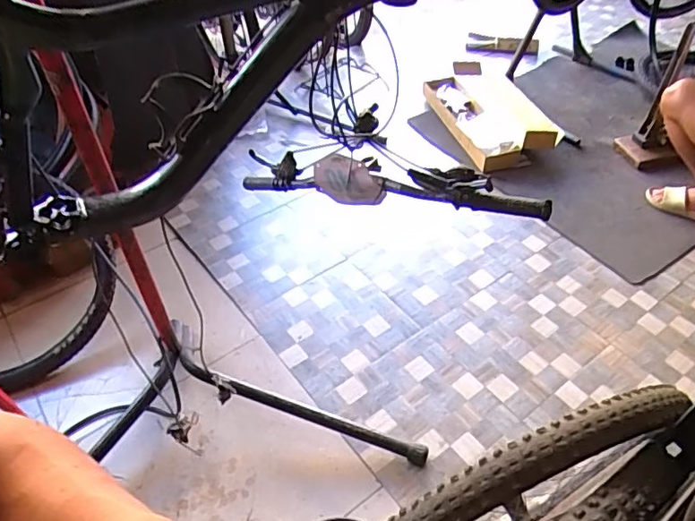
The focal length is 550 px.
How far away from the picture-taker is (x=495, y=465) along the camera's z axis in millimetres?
695

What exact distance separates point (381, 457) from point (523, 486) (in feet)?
2.534

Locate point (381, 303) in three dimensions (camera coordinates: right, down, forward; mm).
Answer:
(108, 136, 1758)

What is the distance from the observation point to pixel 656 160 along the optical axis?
2.008 m

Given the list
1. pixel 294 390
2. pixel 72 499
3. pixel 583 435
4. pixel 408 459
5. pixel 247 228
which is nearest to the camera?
pixel 72 499

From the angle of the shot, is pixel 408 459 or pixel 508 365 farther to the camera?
pixel 508 365

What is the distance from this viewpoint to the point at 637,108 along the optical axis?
2341mm

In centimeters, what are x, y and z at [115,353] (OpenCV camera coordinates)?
(-68.4, 27.5, 169.1)

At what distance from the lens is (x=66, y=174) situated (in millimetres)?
1661

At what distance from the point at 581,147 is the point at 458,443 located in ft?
4.597

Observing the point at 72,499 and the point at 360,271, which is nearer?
the point at 72,499

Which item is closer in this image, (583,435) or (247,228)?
(583,435)

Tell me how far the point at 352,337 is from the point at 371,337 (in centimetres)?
5.7

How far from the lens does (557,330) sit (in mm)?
1630

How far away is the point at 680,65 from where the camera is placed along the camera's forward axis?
2018 millimetres

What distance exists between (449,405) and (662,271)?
0.868 metres

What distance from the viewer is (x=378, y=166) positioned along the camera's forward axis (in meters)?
1.117

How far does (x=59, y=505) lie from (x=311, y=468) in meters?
1.219

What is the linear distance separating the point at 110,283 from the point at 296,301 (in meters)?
0.538

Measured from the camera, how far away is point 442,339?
5.402 ft

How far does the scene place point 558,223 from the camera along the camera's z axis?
1.895 metres

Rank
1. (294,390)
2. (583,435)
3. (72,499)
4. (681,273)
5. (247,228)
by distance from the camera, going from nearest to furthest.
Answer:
(72,499), (583,435), (294,390), (681,273), (247,228)

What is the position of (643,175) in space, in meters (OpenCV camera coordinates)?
(1.125, -0.325, 2.035)
